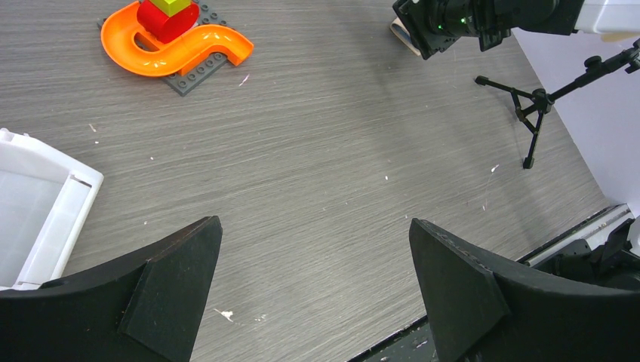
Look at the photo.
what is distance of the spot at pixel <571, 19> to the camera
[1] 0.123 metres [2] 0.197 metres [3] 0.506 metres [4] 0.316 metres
4
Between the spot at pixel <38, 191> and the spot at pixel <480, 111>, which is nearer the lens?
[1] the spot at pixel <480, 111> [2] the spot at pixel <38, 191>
2
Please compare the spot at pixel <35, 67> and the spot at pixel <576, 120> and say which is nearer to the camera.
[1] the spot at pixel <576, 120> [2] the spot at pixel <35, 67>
2
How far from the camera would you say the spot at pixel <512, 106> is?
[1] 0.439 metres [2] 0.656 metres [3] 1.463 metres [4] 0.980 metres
2
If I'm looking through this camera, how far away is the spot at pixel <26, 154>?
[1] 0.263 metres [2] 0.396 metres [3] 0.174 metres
1
